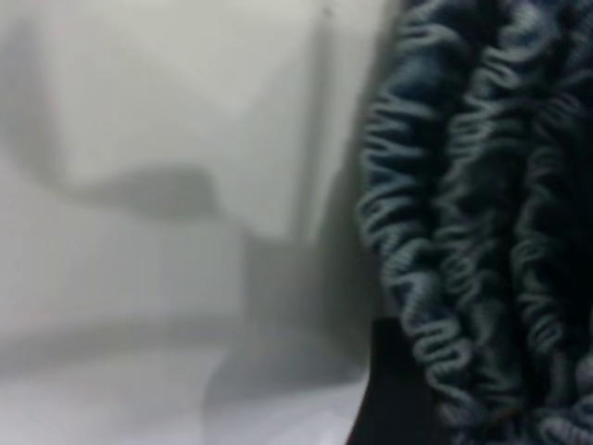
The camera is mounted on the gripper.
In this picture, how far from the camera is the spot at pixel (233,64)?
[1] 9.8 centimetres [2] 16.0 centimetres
1
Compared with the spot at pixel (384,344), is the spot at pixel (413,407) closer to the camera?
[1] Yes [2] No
1
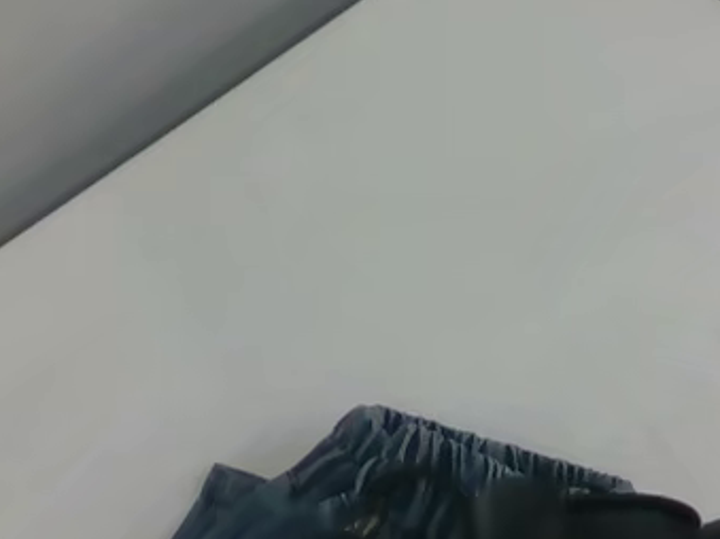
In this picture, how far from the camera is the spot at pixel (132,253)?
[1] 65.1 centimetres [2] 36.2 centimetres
1
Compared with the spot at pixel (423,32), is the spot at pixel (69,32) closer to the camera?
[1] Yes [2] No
1
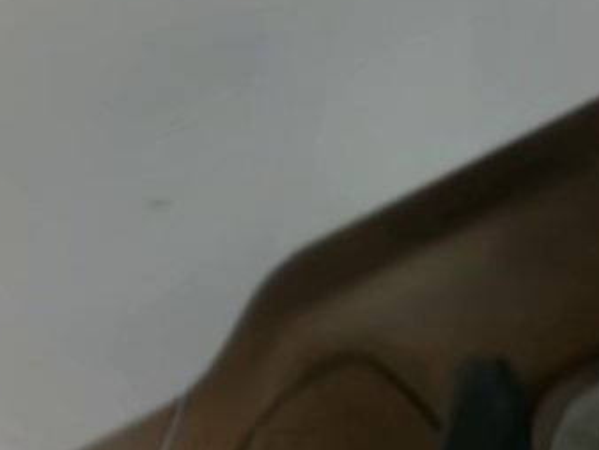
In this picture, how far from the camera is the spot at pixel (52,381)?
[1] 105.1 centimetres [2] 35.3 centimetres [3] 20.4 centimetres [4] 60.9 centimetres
2
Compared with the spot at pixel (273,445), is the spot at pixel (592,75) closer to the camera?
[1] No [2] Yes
2
